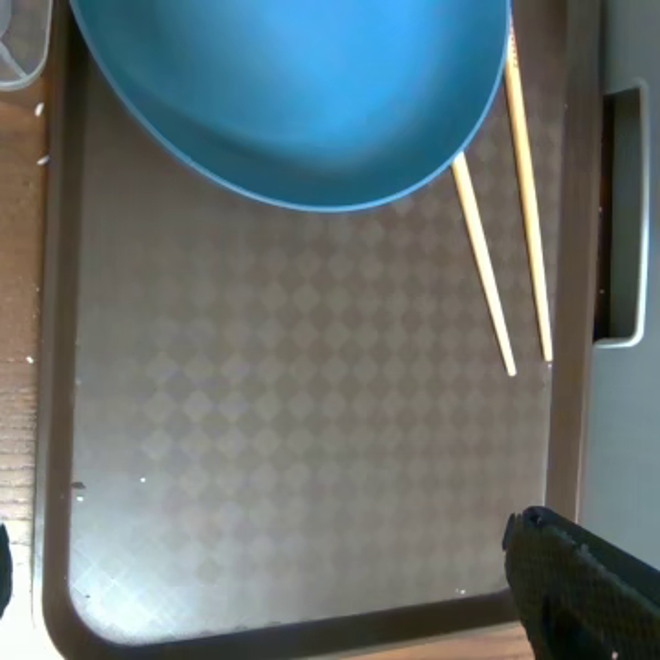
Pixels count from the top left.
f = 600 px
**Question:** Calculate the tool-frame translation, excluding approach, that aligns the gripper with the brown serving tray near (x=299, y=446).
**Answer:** right: 2.3 centimetres and down: 11.0 centimetres

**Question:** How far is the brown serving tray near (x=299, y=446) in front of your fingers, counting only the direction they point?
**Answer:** 17.1 centimetres

